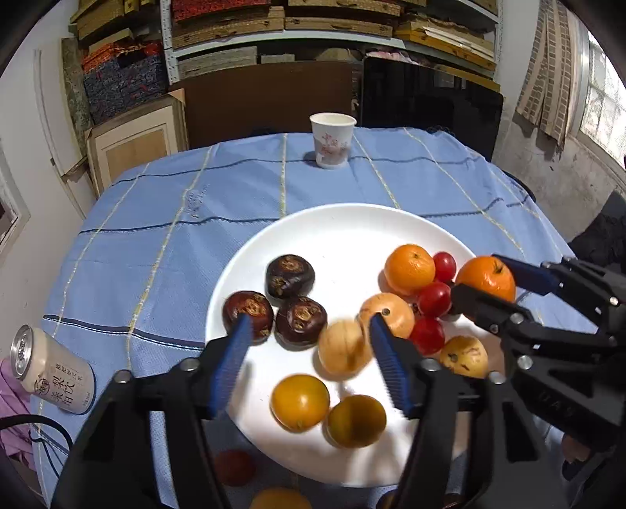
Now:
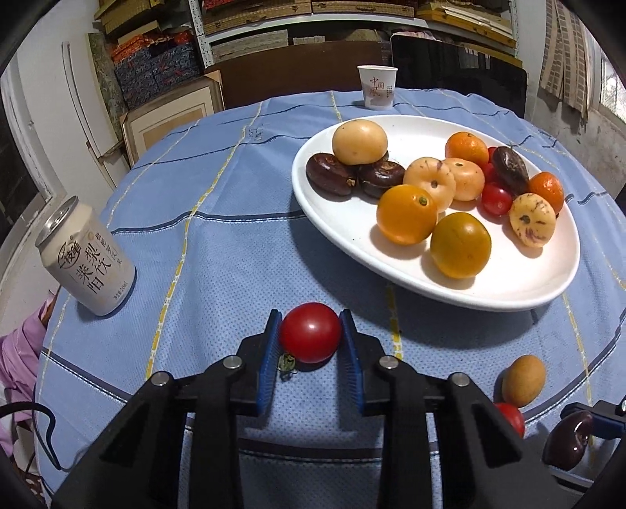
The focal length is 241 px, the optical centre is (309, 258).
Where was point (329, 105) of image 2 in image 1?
[278, 160]
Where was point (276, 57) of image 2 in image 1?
[241, 76]
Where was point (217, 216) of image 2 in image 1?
[152, 335]
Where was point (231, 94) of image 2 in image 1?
[193, 115]
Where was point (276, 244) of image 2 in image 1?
hidden
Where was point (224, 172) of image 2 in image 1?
[158, 267]
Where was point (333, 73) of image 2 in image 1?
[299, 96]
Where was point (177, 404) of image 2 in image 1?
on the gripper
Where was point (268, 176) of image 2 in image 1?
[197, 286]
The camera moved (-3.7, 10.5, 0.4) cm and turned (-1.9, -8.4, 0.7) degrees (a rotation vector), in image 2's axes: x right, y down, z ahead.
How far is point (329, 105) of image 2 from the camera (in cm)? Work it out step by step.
Match in image 1: (278, 160)
Lens distortion: too large to triangulate
Estimated depth: about 39.5 cm
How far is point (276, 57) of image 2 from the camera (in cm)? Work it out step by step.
Match in image 1: (241, 76)
Lens distortion: too large to triangulate
Estimated depth: about 86.0 cm
